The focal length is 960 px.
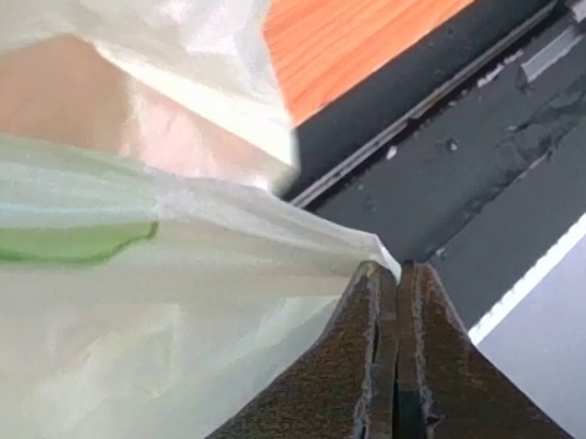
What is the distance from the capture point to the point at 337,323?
0.399 feet

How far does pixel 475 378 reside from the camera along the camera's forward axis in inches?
4.02

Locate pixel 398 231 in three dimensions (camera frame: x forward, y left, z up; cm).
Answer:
(47.2, -5.4, -0.6)

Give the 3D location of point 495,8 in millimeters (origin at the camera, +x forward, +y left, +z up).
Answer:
(504, -110, 115)

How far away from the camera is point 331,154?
44.9 centimetres

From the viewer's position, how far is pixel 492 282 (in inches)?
20.51

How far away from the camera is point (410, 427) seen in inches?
3.53

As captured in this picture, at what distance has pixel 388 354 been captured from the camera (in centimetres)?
11.1

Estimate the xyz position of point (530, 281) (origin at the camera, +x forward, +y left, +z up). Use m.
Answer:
(0.542, -0.138, -0.036)

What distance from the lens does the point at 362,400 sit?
0.095m

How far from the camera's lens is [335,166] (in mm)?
451

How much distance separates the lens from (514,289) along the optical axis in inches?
21.00

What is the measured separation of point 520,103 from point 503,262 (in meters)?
0.089
